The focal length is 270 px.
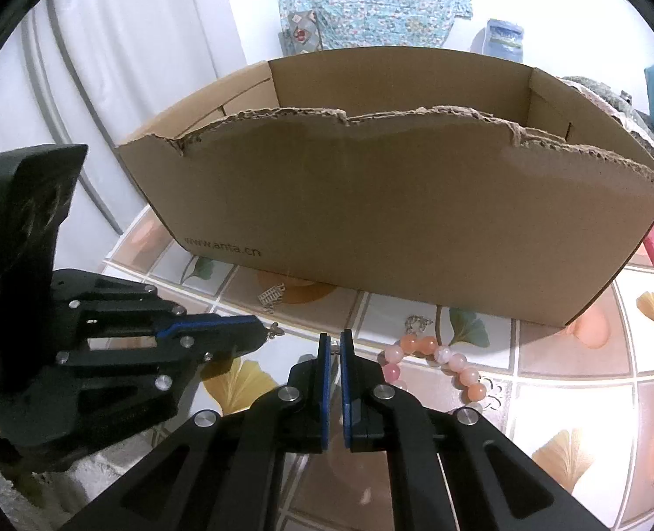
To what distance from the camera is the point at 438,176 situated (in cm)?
8.3

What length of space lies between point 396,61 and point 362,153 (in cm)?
21.9

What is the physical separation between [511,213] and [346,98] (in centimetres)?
25.3

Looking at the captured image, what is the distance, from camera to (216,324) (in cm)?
12.7

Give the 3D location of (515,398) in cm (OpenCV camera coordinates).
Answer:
(9.9, 6.9, 10.3)

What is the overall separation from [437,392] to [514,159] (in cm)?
11.1

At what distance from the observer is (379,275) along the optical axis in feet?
0.468

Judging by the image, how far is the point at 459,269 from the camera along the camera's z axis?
11.6 cm

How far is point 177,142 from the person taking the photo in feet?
0.345

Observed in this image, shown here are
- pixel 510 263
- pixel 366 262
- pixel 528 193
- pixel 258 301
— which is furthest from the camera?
pixel 258 301

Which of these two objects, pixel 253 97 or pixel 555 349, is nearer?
pixel 555 349

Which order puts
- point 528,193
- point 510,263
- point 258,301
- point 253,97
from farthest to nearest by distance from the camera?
point 253,97, point 258,301, point 510,263, point 528,193

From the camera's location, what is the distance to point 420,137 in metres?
0.074

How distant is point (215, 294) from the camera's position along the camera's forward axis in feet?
0.590

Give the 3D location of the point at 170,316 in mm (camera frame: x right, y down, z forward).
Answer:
(-82, 26, 122)

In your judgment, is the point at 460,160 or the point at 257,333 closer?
the point at 460,160

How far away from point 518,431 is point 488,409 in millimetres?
23

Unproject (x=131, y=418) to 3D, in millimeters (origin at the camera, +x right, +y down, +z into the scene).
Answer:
(-66, 50, 61)

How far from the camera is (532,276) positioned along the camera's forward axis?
0.099 m

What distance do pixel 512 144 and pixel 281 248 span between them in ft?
0.415

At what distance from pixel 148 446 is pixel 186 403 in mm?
50

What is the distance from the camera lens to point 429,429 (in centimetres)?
5.9
